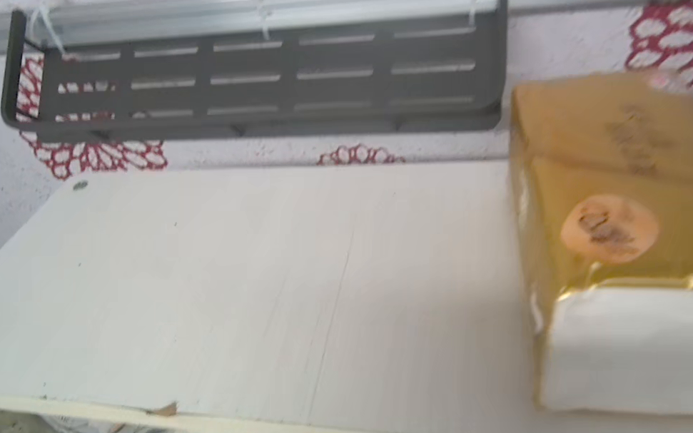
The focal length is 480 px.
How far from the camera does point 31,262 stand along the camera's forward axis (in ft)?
1.120

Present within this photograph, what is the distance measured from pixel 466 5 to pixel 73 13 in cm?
39.8

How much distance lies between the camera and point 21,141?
690 mm

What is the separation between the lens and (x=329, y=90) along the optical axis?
0.460 metres

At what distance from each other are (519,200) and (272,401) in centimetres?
15.7

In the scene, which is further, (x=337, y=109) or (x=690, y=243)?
(x=337, y=109)

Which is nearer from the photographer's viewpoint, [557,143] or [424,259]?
[557,143]

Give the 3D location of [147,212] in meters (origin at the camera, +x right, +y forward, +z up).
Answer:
(-0.150, 0.366, 0.001)

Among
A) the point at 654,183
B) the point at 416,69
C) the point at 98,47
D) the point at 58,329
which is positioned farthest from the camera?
the point at 98,47

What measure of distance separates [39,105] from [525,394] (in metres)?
0.563

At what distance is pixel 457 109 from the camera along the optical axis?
0.416m

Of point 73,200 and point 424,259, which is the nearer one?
point 424,259

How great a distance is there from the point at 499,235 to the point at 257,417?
0.169 metres

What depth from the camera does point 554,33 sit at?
1.557ft

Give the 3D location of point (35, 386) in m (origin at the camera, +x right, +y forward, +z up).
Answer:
(-0.169, 0.256, -0.087)

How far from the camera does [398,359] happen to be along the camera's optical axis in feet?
0.763

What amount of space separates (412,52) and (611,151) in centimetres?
27.5

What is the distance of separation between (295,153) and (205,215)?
27.7 cm

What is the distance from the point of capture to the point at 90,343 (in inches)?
10.78

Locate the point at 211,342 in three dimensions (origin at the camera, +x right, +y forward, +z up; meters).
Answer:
(-0.074, 0.261, -0.065)

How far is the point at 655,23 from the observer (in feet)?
1.482

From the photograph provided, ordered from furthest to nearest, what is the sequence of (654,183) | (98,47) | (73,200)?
(98,47) > (73,200) > (654,183)

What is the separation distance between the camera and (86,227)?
1.194 ft
